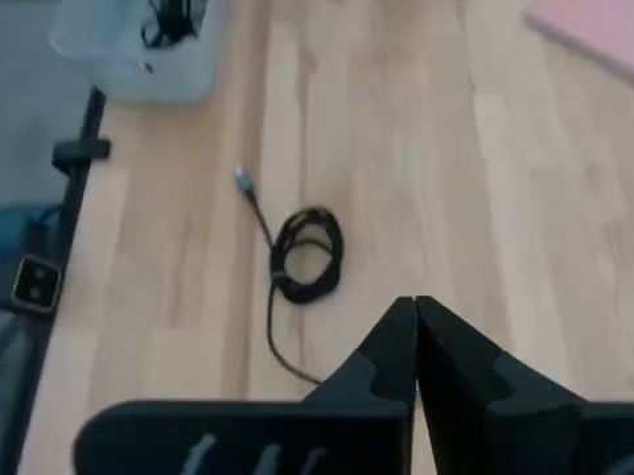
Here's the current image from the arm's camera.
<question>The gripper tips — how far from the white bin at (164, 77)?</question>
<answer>17.2 inches</answer>
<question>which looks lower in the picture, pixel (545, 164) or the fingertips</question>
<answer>the fingertips</answer>
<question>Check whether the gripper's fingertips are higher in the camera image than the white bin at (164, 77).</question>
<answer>no</answer>
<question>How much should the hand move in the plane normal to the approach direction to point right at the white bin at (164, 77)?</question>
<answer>left: 8.7 inches; up: 2.3 inches</answer>
